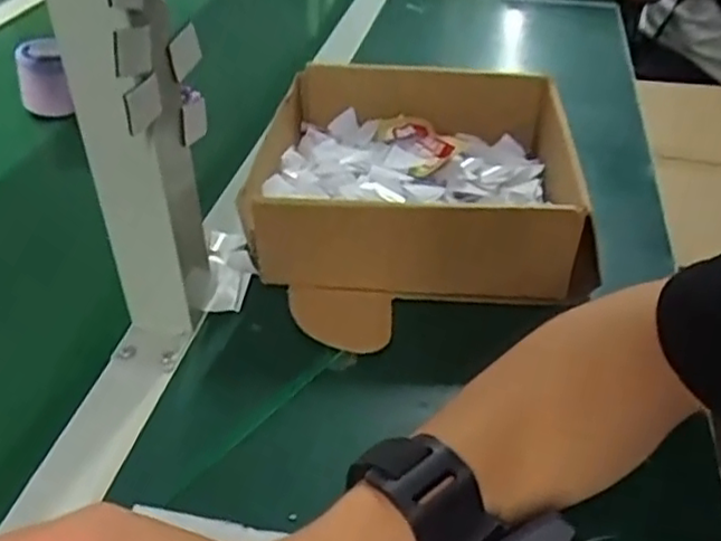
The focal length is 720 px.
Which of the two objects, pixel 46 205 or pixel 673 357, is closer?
pixel 673 357

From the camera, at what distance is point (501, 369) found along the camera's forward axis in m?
0.362

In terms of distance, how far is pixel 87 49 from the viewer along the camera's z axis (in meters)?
0.334

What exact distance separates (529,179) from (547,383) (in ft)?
0.738

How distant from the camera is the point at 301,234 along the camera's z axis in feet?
1.464

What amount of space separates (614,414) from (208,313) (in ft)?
0.812

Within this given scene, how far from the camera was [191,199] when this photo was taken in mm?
428

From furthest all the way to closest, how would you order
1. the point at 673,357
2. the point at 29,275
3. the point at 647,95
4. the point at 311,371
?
the point at 647,95 > the point at 29,275 > the point at 311,371 > the point at 673,357

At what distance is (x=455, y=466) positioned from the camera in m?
0.298

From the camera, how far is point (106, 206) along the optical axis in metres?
0.399

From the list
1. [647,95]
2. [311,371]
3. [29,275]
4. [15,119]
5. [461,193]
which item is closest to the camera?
[311,371]

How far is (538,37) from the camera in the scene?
933 millimetres

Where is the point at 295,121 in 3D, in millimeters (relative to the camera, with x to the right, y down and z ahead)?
(-53, -122, 592)

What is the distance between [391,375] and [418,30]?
0.725 meters

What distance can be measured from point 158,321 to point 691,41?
1.005m

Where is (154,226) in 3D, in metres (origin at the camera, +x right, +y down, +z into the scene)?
(-0.115, -0.025, 0.403)

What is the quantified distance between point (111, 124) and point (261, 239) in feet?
0.403

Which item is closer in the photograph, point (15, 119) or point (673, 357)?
point (673, 357)

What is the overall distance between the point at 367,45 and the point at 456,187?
595mm

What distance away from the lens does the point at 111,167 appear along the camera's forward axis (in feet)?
1.252

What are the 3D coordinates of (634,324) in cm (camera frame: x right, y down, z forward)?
(13.2, 2.6, 34.8)

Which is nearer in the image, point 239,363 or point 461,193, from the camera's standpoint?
point 239,363

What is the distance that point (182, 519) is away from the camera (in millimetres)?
334
